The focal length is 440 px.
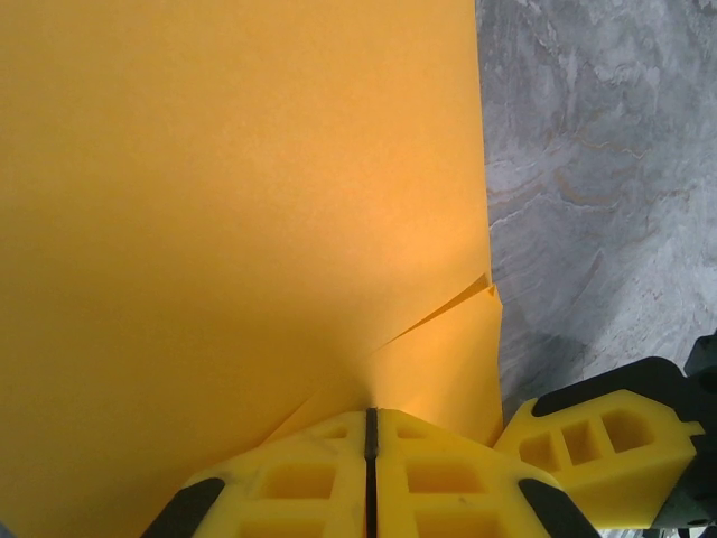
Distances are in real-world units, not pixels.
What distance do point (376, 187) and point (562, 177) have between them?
0.073 m

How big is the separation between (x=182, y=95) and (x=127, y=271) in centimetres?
2.4

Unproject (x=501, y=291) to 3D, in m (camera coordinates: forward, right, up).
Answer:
(0.119, 0.037, -0.006)

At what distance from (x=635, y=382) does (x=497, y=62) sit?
91 mm

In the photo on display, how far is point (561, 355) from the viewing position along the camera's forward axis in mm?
155

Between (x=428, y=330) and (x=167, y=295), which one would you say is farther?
(x=428, y=330)

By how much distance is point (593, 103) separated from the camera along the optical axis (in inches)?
5.10

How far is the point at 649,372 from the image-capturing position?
0.385 feet

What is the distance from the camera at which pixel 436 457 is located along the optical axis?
0.069 metres

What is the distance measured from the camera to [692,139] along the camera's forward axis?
197 mm

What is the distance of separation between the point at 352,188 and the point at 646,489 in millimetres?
110

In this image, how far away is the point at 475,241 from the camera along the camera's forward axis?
10.4 cm

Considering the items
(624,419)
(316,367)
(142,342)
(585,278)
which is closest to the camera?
(142,342)

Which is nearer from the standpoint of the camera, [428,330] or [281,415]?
[281,415]

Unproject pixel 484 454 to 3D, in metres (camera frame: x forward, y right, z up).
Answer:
(0.069, 0.019, -0.029)

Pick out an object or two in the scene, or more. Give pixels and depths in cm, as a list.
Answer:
- paper (224,202): 6.3 cm

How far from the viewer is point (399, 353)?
0.312ft

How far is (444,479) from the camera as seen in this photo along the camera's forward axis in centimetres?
7.1
